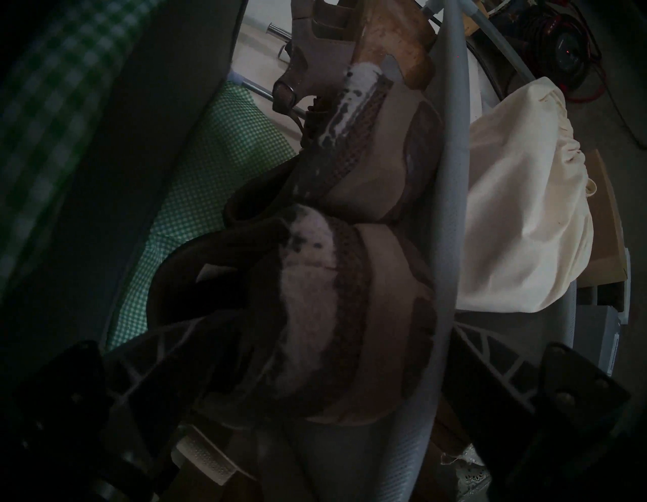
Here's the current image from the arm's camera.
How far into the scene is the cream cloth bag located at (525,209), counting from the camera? ~0.152 m
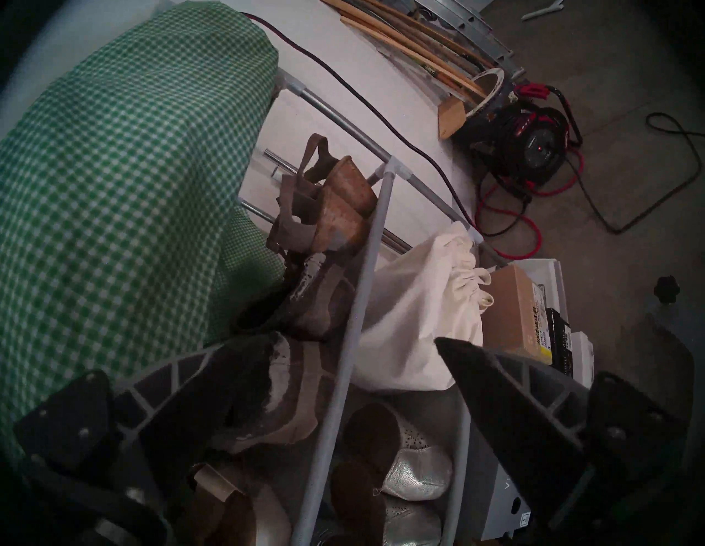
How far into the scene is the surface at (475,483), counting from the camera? ~0.260 m
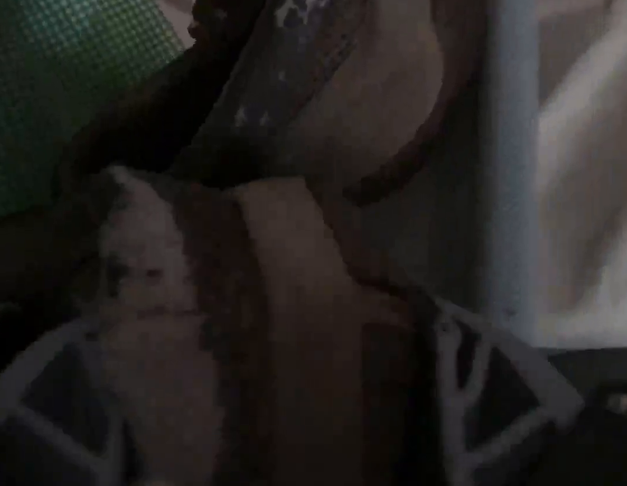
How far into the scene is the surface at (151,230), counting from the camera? ~0.094 m
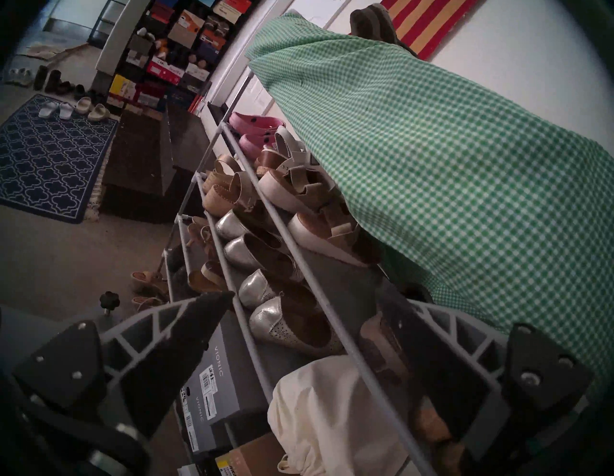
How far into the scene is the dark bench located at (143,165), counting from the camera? ~1.158 m
